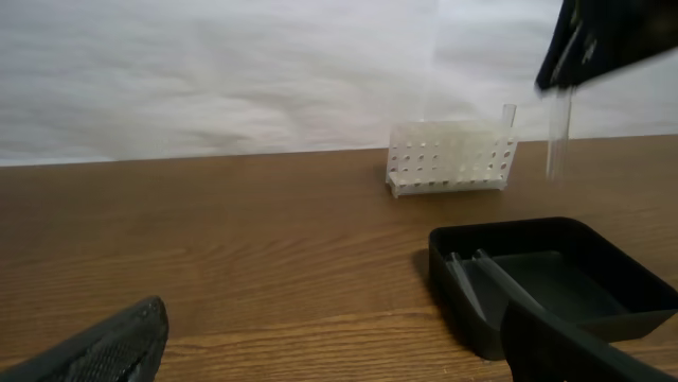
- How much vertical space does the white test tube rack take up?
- Its top is 9.4 cm up.
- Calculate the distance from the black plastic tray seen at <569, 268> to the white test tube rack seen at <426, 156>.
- It comes to 21.1 cm.
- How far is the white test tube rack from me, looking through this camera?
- Depth: 47.2 cm.
